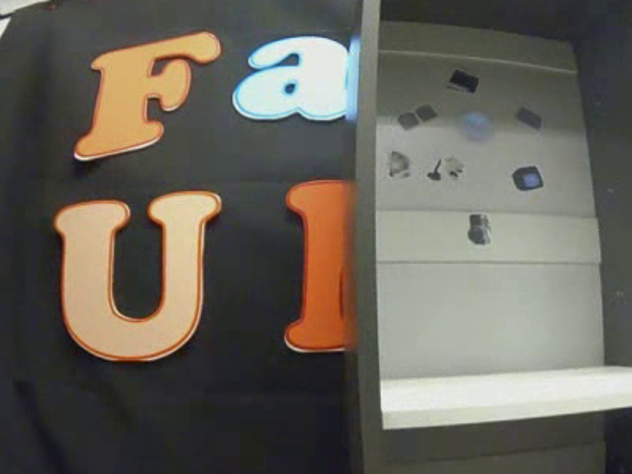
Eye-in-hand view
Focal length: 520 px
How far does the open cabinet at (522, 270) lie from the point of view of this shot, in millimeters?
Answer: 594 millimeters
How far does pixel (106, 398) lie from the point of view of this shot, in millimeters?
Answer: 767 millimeters
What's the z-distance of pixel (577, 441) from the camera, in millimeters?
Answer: 518 millimeters
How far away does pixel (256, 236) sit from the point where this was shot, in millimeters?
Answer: 814 millimeters
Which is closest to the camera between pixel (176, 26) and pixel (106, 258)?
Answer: Pixel (106, 258)
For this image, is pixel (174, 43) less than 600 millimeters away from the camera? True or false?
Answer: False
